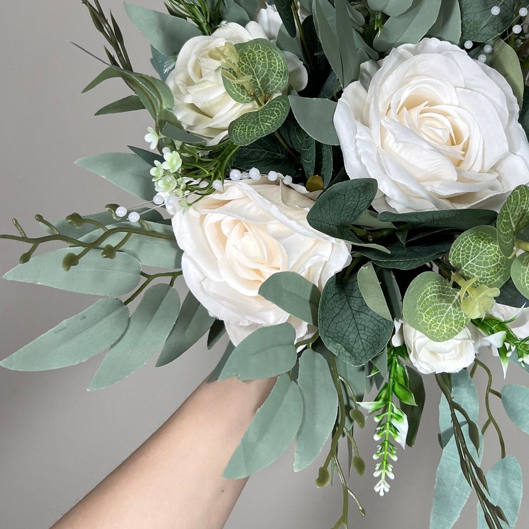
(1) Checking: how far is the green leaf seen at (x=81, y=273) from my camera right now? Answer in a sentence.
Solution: From where the picture was taken, the green leaf seen at (x=81, y=273) is about 0.395 meters away.
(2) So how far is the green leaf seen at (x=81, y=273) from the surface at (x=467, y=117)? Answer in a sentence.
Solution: distance from the green leaf seen at (x=81, y=273) to the surface at (x=467, y=117) is roughly 0.201 meters
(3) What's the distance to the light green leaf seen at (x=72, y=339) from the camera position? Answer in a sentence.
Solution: From the lens, the light green leaf seen at (x=72, y=339) is about 0.402 meters away.
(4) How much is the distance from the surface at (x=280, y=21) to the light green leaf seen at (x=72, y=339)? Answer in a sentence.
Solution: A string stretched from the surface at (x=280, y=21) to the light green leaf seen at (x=72, y=339) would measure 0.191 meters.
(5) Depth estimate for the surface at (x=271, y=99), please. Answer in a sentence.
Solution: The range from the camera to the surface at (x=271, y=99) is 0.387 meters.
